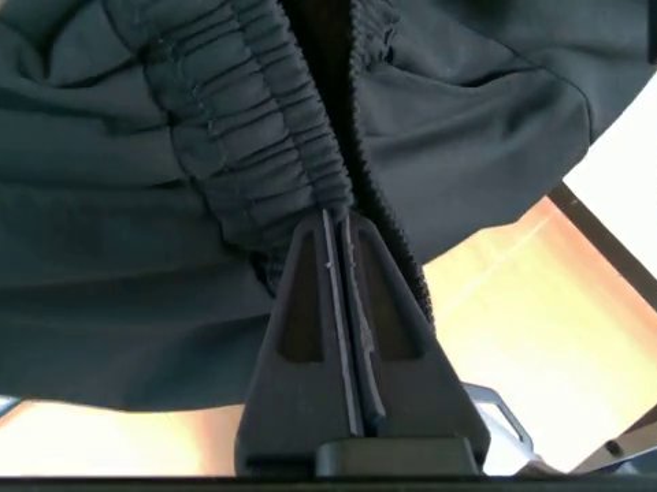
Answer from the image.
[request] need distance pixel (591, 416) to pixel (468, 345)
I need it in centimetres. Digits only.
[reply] 38.3
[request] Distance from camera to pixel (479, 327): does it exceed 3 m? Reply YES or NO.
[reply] NO.
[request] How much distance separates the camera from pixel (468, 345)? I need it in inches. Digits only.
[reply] 50.7
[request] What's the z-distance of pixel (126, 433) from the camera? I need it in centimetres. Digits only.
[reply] 110.2
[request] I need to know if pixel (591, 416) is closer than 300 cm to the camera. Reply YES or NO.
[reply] YES.
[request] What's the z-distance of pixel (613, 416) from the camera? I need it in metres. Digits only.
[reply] 1.278
